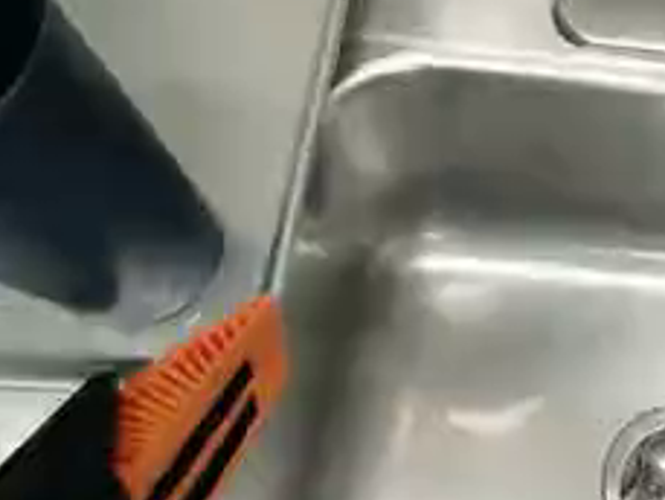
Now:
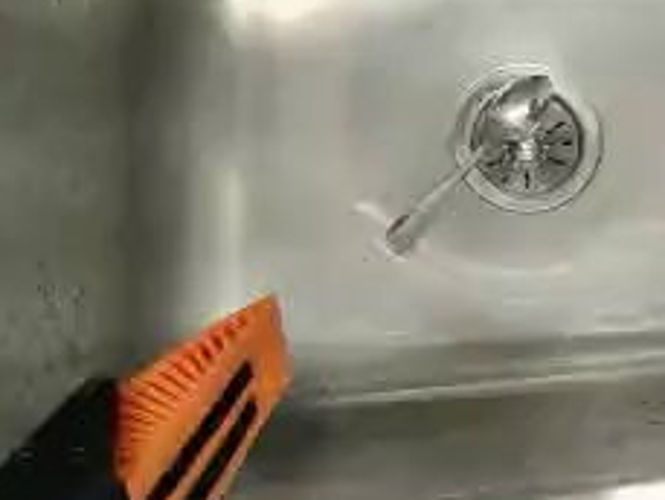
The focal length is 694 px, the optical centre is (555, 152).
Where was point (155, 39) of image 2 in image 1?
[349, 336]
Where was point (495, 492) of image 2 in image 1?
out of view
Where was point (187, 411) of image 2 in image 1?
on the gripper
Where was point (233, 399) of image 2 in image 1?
on the gripper
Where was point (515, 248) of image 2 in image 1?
out of view
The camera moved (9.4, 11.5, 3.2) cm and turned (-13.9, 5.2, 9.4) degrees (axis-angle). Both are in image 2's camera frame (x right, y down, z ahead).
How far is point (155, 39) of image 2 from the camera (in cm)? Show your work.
Same point in image 1: (349, 336)
Lens distortion: small
With the camera's turn undone = (349, 336) rotated by (13.9, -5.2, -9.4) degrees = (307, 203)
Parallax in y = 203 - 39 = 164 px
Pixels from centre = 203 - 152 = 51 px
Depth = (focal length * move down - pixels from centre * move ahead) / parallax = (694 * 11.5 - 51 * 3.2) / 164 = (7981 - 163.2) / 164 = 7817.8 / 164 = 47.7 cm
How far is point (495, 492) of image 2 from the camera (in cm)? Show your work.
Same point in image 1: out of view, so can't triangulate
Depth ≈ 28.0 cm
